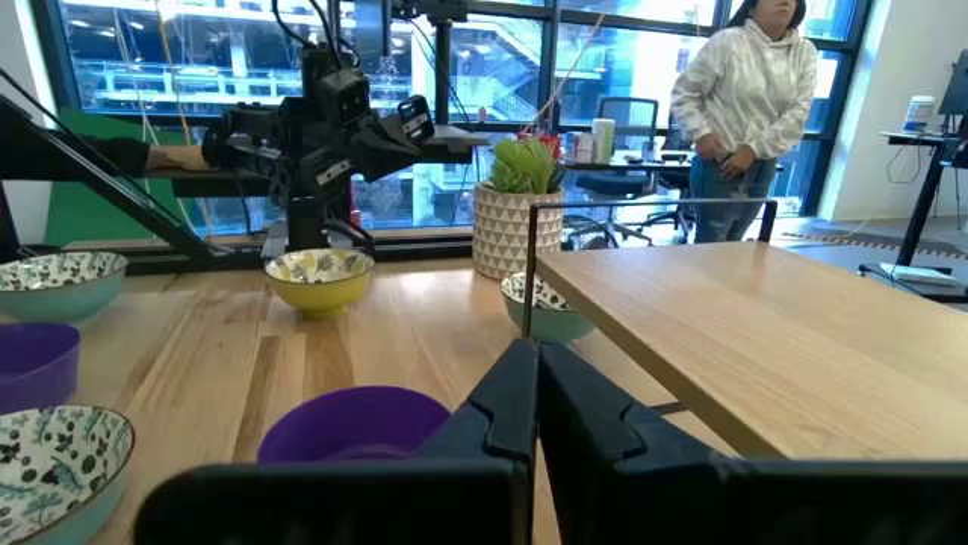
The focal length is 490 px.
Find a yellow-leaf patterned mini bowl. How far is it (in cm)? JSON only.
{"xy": [307, 285], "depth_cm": 51.8}
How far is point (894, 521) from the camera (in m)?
0.036
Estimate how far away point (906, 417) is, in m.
0.165
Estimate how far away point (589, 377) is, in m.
0.082
